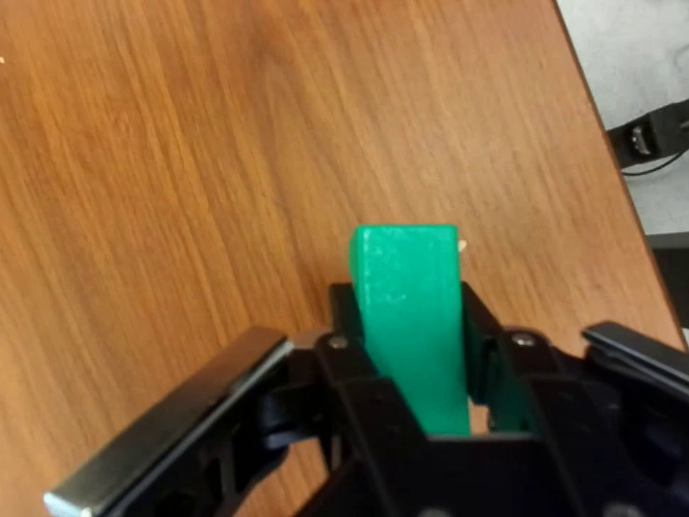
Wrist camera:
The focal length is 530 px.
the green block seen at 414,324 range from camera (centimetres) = 15.2
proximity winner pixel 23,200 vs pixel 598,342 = pixel 598,342
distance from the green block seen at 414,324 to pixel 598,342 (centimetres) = 4.7
